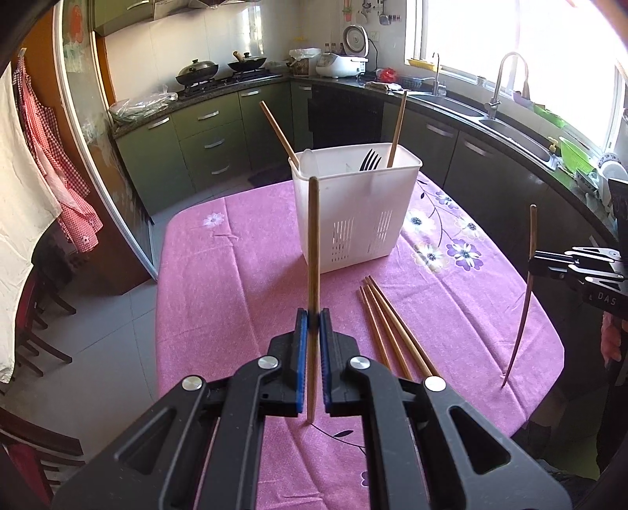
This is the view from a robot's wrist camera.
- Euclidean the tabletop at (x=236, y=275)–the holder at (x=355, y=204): 20.0 cm
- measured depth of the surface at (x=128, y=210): 108.6 cm
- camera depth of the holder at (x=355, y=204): 25.4 cm
